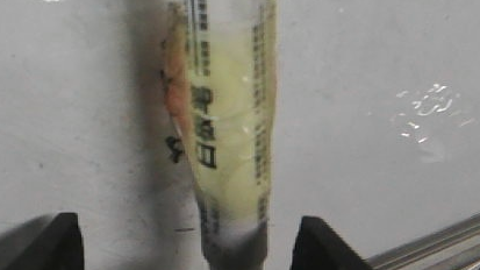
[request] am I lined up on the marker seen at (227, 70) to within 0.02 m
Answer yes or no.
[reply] No
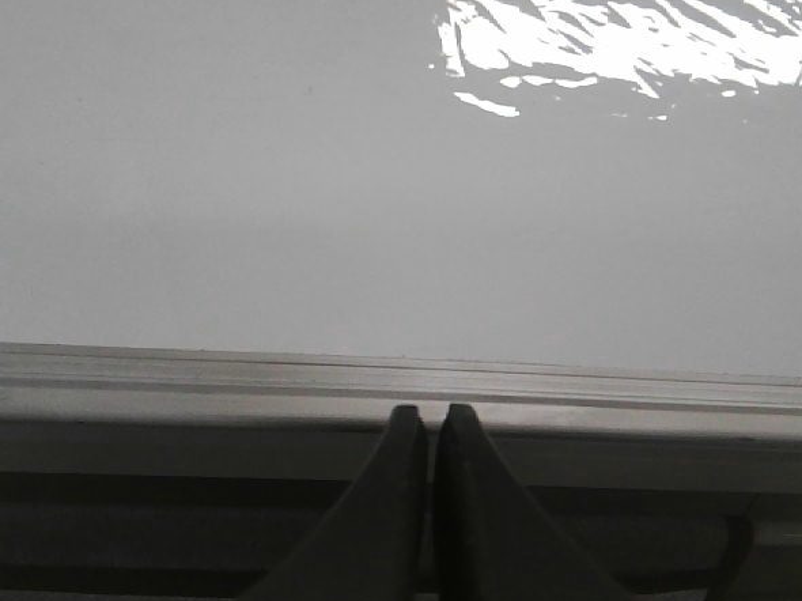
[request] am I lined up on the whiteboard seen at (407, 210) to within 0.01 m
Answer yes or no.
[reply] No
